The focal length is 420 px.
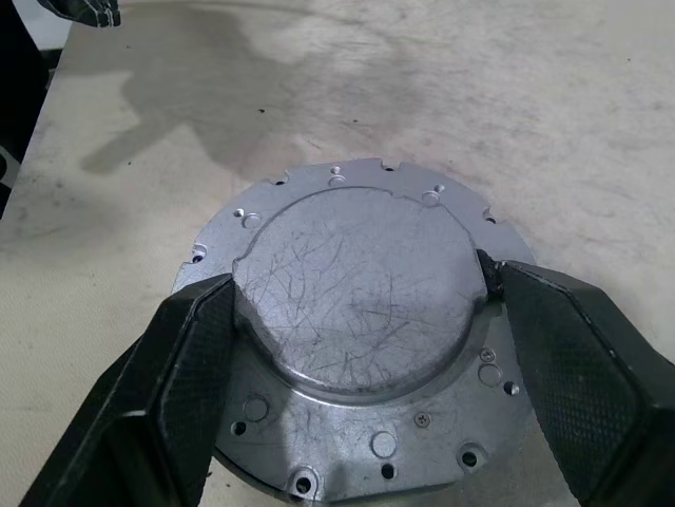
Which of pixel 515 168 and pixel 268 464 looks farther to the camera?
pixel 515 168

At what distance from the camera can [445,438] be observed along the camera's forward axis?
8.2 cm

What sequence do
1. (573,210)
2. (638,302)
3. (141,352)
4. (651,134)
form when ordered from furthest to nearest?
(651,134), (573,210), (638,302), (141,352)

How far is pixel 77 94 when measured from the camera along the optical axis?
0.673 feet

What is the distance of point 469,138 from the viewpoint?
18.7 cm

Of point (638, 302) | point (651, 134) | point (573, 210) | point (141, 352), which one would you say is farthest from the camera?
point (651, 134)

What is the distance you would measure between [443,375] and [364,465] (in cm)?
2.4

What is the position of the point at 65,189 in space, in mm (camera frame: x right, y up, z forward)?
(-109, 26, 169)

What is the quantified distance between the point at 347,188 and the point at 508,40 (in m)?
0.19

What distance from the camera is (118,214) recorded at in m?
0.16

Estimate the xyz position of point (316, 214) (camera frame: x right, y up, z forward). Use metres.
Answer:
(-0.004, 0.010, 0.110)

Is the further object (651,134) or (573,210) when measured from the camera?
(651,134)

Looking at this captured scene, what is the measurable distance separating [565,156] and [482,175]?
4.1 centimetres

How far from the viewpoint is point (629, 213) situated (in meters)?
0.16

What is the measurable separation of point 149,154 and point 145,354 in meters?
0.14

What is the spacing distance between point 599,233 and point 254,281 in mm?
132

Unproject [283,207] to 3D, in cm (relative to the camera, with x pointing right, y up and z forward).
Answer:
(-1.3, 1.2, 11.4)

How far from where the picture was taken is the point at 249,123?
194mm

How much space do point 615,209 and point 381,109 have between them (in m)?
0.11

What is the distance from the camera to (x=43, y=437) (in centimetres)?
11.6

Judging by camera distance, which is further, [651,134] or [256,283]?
[651,134]

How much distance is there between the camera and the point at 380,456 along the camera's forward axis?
79 mm

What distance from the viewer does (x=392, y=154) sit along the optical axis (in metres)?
0.18
